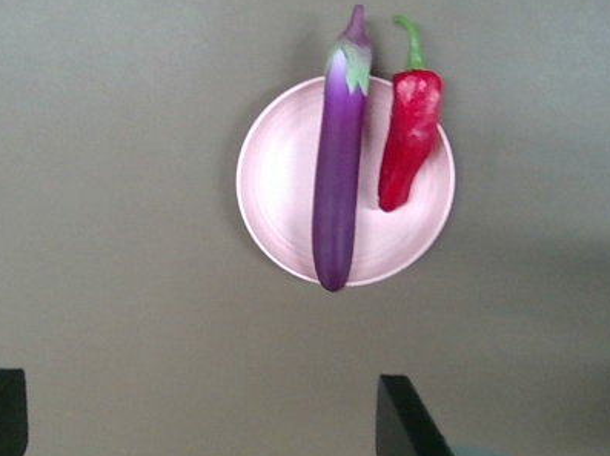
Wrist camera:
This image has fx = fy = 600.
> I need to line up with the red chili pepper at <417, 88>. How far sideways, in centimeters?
15.7cm to the right or so.
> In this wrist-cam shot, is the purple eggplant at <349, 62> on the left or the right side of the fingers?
I'm going with right.
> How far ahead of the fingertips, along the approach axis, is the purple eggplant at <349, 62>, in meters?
I'd say 0.333m.
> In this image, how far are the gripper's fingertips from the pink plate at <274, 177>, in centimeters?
My estimate: 41.0cm.
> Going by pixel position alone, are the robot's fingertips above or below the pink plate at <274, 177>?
The robot's fingertips appear below the pink plate at <274, 177> in the camera image.
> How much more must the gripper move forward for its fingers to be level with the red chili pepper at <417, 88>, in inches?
About 13.4in, forward only.
